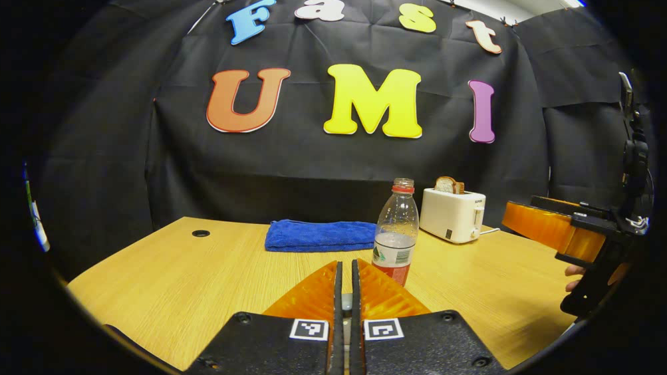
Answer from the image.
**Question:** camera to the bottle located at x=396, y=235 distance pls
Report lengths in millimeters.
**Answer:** 257 mm

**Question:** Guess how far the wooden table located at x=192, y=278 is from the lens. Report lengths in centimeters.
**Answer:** 28.8 cm

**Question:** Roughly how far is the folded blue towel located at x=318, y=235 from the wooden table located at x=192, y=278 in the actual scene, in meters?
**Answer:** 0.325 m

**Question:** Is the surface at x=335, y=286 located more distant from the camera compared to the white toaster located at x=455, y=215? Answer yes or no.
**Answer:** no

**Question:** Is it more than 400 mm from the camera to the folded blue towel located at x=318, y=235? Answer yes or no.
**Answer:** yes

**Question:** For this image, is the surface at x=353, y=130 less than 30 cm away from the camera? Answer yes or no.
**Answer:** no

